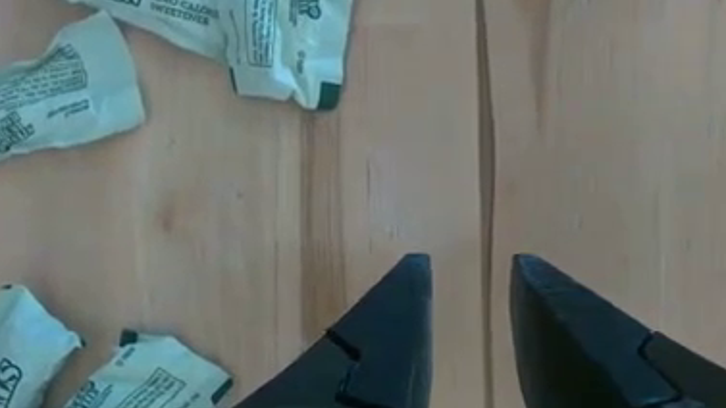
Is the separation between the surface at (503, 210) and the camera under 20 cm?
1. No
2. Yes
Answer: 2
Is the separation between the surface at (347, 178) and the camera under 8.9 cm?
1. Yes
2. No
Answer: 2
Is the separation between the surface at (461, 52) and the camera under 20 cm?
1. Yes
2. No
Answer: 1
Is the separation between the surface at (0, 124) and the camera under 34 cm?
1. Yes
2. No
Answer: 1
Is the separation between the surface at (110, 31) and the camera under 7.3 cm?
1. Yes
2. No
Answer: 2
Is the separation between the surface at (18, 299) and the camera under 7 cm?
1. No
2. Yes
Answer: 1
